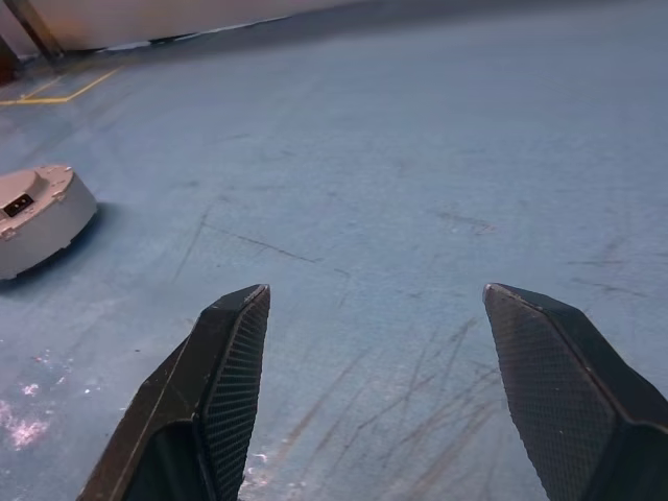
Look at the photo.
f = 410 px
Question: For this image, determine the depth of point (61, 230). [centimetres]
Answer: 26.1cm

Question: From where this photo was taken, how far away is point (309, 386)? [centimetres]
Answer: 15.9cm

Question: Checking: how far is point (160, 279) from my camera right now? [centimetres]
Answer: 23.3cm

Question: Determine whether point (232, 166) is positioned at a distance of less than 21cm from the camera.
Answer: no

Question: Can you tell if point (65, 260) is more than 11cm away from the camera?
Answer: yes

